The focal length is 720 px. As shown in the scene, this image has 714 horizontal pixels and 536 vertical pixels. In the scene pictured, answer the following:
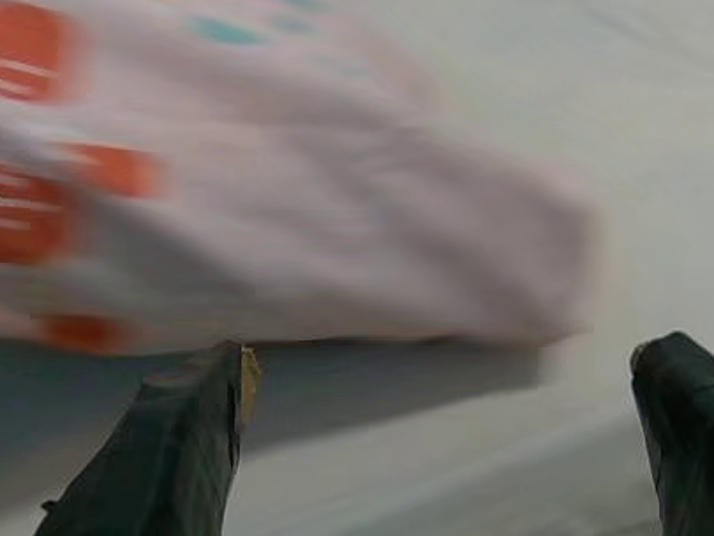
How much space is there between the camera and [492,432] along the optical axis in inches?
11.28

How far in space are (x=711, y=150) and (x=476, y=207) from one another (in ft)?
0.827

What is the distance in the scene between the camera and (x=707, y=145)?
43.8 centimetres

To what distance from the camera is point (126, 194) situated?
19.0cm

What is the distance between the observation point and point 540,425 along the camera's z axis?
0.288m

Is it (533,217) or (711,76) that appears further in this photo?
(711,76)

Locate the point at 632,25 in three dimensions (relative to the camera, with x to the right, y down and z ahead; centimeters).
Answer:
(23.6, -20.8, 61.4)

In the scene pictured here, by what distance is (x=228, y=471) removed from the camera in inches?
3.74

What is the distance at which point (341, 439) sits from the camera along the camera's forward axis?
0.286 m

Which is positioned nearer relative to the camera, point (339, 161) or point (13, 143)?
point (13, 143)

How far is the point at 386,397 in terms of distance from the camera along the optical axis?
300mm

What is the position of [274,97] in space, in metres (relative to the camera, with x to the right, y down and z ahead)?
(-0.026, -0.053, 0.225)

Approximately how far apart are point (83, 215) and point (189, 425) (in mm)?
129

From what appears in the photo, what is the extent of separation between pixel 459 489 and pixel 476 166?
0.125 metres

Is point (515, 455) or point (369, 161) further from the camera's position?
point (515, 455)

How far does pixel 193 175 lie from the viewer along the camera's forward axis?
8.11 inches

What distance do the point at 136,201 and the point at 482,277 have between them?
0.133 metres

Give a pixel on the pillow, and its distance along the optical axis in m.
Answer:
[159,168], 0.201 m
